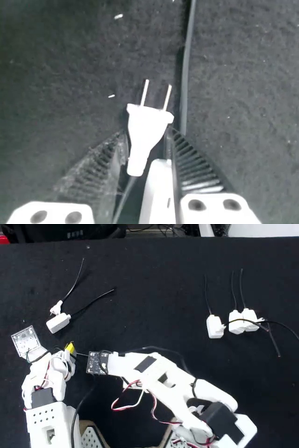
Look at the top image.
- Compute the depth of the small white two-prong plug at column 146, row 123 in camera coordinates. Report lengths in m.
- 0.111 metres
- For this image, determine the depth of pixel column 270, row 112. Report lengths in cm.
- 13.4 centimetres
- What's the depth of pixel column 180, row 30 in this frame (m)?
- 0.111 metres
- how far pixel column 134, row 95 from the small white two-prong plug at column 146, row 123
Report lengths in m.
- 0.016 metres
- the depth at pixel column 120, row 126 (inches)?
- 4.6 inches
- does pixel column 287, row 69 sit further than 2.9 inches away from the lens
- yes
